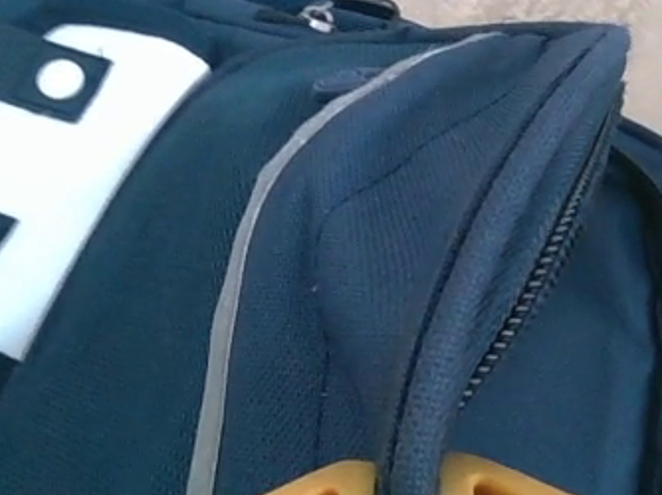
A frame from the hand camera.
the spot at pixel <266, 103> camera depth: 22.6 cm
nearest pick (the spot at pixel <417, 412>, the spot at pixel <106, 396>): the spot at pixel <417, 412>
distance from camera to the spot at pixel <565, 387>: 20.3 cm
depth of the spot at pixel <256, 18>: 27.3 cm
range to the spot at pixel <337, 268>: 14.2 cm
estimated depth of the spot at pixel <482, 420>: 19.8 cm
Distance (the spot at pixel <565, 387>, the spot at pixel <417, 412>): 13.7 cm
